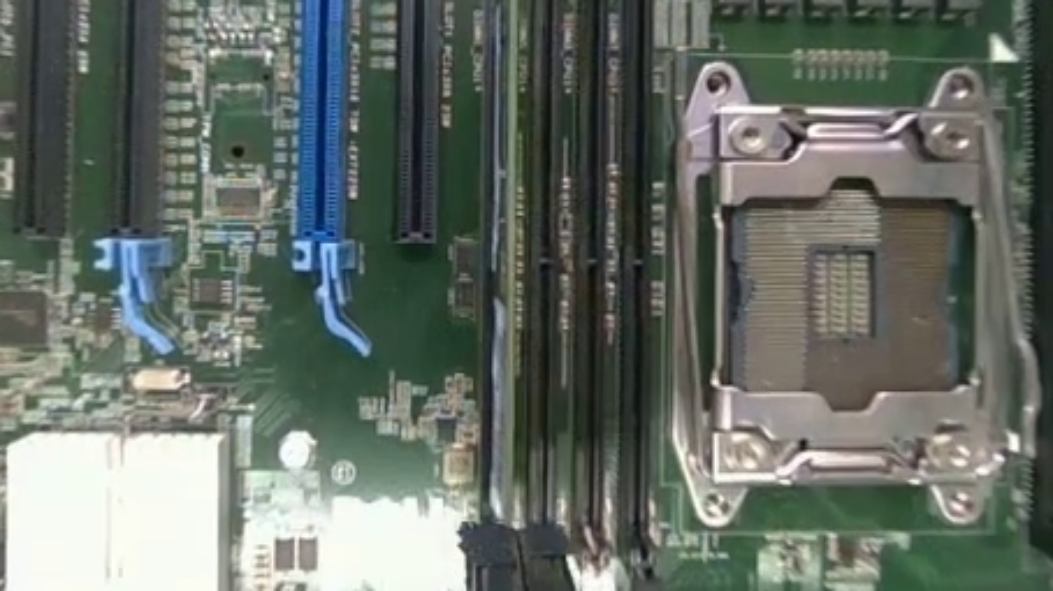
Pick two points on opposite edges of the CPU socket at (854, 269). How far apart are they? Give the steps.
True span ~ 8.2 cm
Edge pixels: (854, 110), (854, 483)
Apparent span = 483 - 110 = 373 px
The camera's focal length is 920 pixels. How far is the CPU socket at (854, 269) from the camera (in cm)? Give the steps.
Distance from the camera = focal length * true span / apparent span = 920 * 8.2 / 373 = 20.2 cm
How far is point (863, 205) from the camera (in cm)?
20.2
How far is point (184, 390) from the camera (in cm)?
20.0
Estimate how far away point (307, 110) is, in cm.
19.6
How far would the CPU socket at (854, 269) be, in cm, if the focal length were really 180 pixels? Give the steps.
Distance from the camera = focal length * true span / apparent span = 180 * 8.2 / 373 = 4.0 cm
